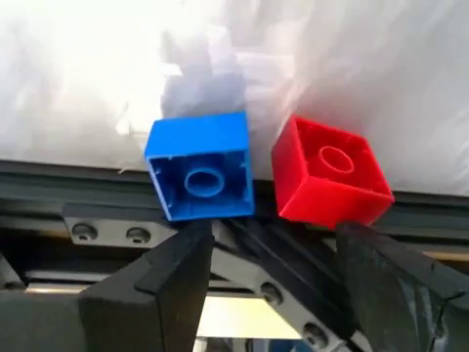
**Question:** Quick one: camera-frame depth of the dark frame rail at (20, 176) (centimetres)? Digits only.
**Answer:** 11.4

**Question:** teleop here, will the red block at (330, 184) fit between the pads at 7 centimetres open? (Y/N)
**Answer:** Y

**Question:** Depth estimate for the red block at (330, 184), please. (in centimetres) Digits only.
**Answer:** 8.4

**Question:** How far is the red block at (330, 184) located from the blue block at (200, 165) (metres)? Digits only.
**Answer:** 0.037

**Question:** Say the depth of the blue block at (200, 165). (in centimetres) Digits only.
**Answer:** 9.2

